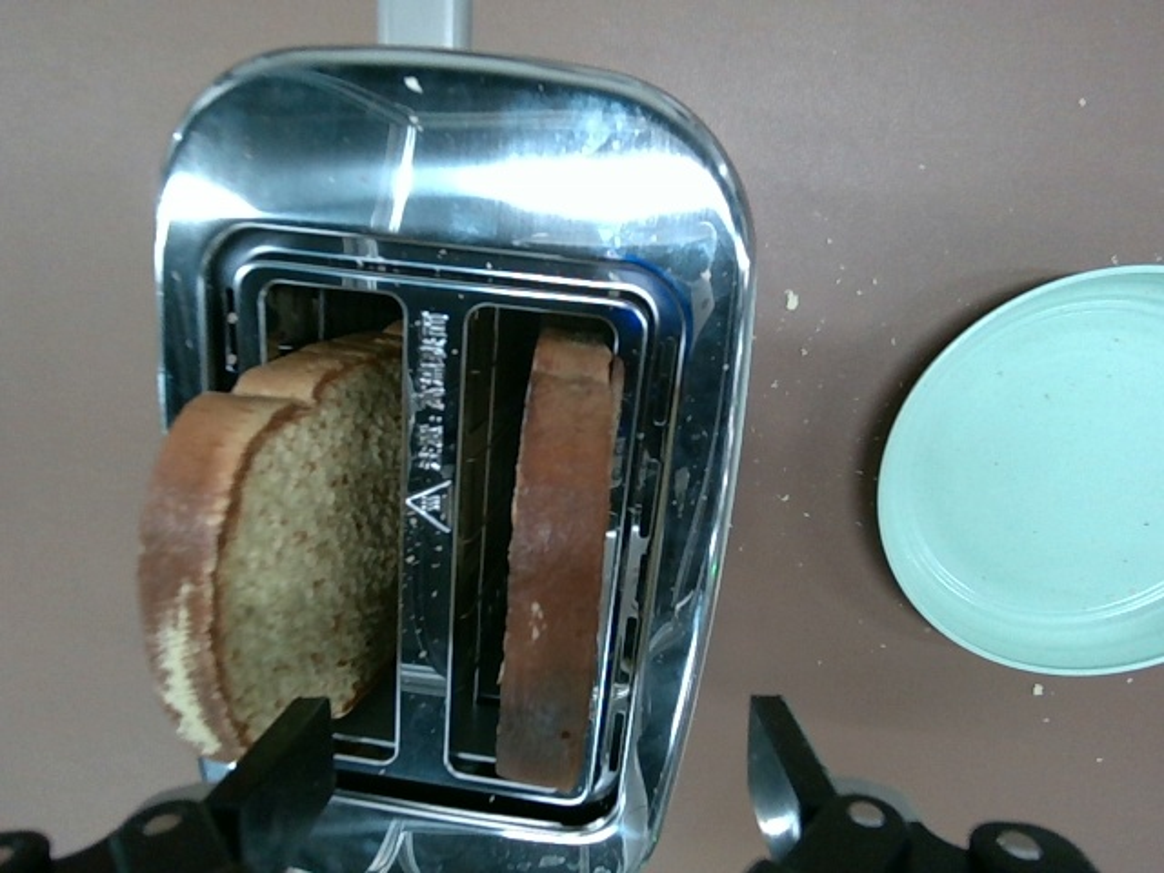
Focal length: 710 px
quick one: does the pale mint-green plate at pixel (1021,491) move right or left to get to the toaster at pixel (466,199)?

left

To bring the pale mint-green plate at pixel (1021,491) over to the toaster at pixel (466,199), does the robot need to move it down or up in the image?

up

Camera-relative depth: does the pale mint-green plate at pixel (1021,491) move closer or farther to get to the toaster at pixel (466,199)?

closer

